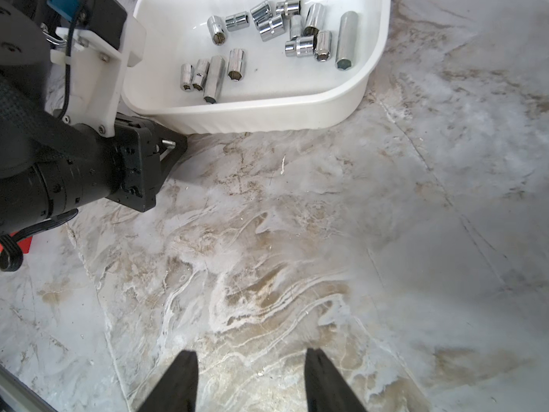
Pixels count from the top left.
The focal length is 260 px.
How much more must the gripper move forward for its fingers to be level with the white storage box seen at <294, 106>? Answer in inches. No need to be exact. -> To be level with the white storage box seen at <294, 106>, the gripper must still advance 6 in.
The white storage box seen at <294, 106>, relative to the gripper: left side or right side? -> Compared with the jaws, the white storage box seen at <294, 106> is off to the right.
